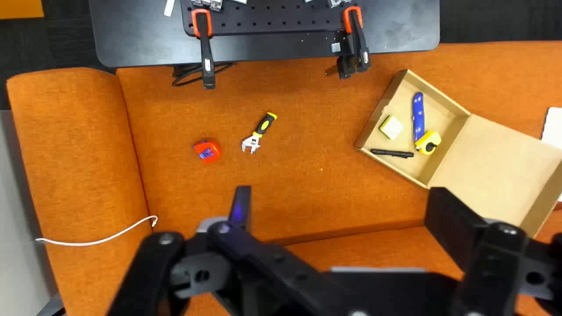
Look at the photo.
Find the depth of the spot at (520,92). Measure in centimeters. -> Depth: 98.2 centimeters.
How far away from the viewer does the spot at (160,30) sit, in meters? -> It's roughly 0.539 meters from the lens.
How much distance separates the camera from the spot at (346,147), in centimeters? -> Somewhere near 94.8 centimeters.
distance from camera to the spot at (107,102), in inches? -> About 30.0 inches.
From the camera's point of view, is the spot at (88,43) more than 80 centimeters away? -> yes
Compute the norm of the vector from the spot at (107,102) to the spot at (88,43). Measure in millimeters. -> That's roughly 621 millimeters.
